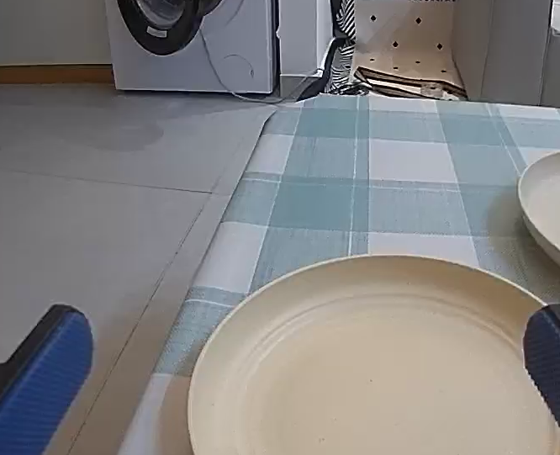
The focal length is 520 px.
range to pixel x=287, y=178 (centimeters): 43.6
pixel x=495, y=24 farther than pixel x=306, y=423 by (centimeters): 100.3
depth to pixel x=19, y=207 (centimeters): 124.5
